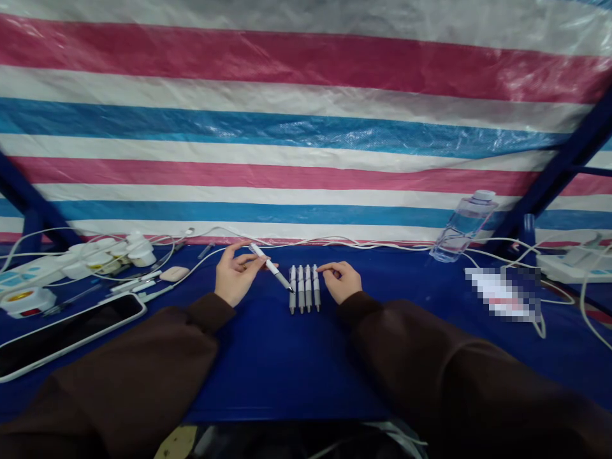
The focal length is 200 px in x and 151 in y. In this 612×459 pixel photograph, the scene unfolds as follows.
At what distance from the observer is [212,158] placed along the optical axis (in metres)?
0.461

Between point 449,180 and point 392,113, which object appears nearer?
point 392,113

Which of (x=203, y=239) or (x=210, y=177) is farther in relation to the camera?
(x=203, y=239)

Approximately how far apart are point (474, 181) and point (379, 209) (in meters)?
0.235

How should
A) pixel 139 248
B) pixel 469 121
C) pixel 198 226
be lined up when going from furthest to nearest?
pixel 198 226, pixel 139 248, pixel 469 121

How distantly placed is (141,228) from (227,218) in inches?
9.95

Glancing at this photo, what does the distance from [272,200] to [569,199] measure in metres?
0.740

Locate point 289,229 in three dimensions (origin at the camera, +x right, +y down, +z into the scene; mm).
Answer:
(-47, 0, 578)

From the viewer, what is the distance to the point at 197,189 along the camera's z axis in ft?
1.675

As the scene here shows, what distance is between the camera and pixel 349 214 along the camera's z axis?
1.848 ft

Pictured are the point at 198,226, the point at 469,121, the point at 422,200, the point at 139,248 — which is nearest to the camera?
the point at 469,121

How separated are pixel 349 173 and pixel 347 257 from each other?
29.1cm

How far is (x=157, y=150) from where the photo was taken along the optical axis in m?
0.449

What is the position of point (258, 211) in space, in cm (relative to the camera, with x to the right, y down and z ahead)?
(-13.1, -6.6, 56.1)

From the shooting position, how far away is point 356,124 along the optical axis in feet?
1.326

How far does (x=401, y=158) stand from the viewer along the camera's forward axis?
0.426m

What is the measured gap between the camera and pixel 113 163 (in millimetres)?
456

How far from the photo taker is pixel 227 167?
0.477 metres

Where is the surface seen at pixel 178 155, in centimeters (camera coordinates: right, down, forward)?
(-28.4, -22.0, 45.6)

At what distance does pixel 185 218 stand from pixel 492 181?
0.797m

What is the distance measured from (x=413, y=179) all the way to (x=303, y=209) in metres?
0.299

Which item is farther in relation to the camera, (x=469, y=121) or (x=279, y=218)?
(x=279, y=218)

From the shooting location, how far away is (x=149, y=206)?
534 millimetres
